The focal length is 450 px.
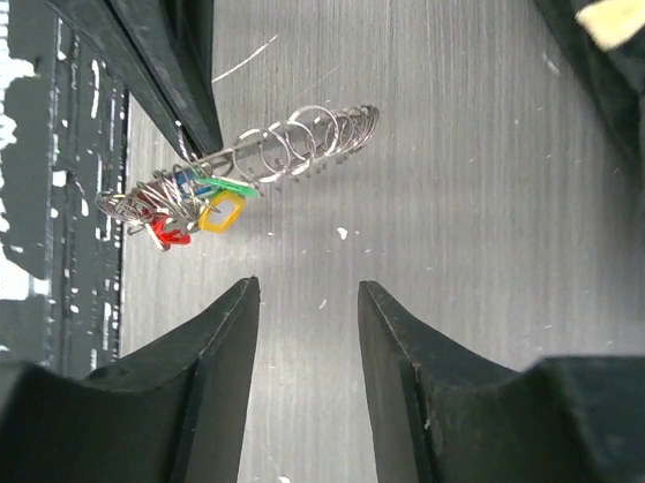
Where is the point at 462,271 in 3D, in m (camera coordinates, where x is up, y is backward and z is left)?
(-0.026, -0.406, -0.124)

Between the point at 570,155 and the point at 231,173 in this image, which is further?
the point at 570,155

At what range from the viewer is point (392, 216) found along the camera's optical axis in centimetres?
40.2

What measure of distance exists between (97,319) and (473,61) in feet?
1.33

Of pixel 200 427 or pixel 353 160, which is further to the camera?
pixel 353 160

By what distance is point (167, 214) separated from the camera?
0.19 m

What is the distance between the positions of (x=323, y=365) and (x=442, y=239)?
0.505ft

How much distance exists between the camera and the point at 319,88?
399 mm

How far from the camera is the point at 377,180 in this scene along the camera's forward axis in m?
0.40

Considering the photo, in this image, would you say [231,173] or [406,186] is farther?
[406,186]

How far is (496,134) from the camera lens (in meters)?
0.41

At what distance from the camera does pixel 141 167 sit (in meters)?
0.39

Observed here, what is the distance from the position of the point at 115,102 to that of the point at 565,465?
1.416 feet

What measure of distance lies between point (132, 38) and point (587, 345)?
1.421ft

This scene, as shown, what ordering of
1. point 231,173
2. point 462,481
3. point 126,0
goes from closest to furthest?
point 462,481
point 126,0
point 231,173

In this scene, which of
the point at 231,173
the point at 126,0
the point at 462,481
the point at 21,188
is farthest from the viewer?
the point at 21,188

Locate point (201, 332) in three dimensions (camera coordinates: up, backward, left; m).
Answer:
(-0.020, -0.098, 0.026)

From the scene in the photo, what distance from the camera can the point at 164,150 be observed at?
0.39 meters

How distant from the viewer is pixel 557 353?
1.344ft

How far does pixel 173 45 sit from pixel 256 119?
0.829ft

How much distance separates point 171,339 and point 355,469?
0.36 meters

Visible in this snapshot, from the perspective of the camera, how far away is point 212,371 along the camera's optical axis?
82 mm

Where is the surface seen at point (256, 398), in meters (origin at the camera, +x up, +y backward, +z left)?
(-0.138, -0.399, 0.058)
